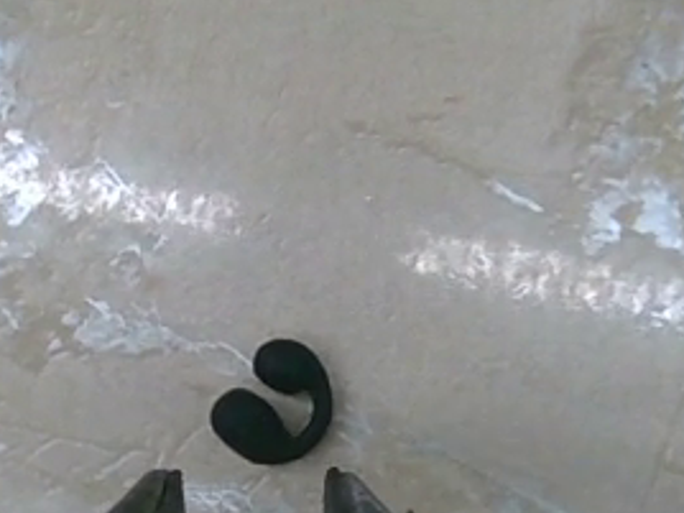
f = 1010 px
So how far is the surface at (82, 182) from the surface at (350, 437)? 8.5 centimeters
Measure how far the surface at (501, 131) and the surface at (197, 190) are from each other. 6.7 centimeters
From this vantage point, how far off is the surface at (90, 225)? 23.0 centimeters
Give me the depth of the surface at (185, 381). 22.2 centimeters
How far is the surface at (501, 131) from me, looking through this camera? 21.9 centimeters
